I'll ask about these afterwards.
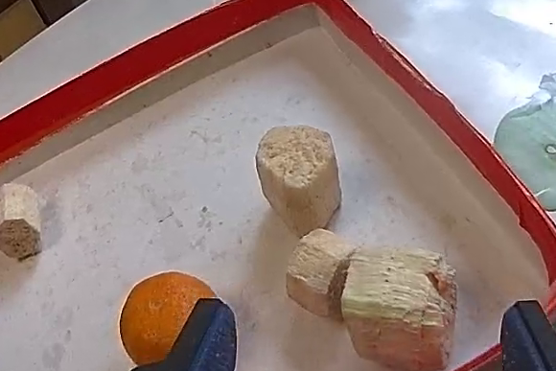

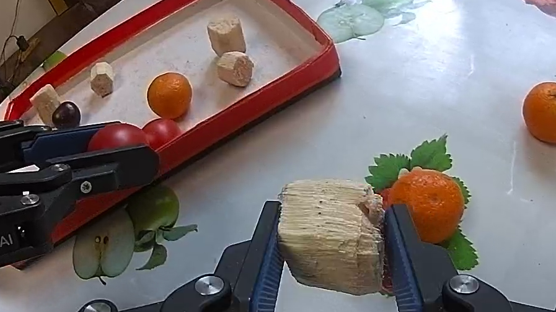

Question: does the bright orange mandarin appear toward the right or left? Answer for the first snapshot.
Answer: Left

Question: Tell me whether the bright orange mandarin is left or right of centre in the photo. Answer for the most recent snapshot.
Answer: Right

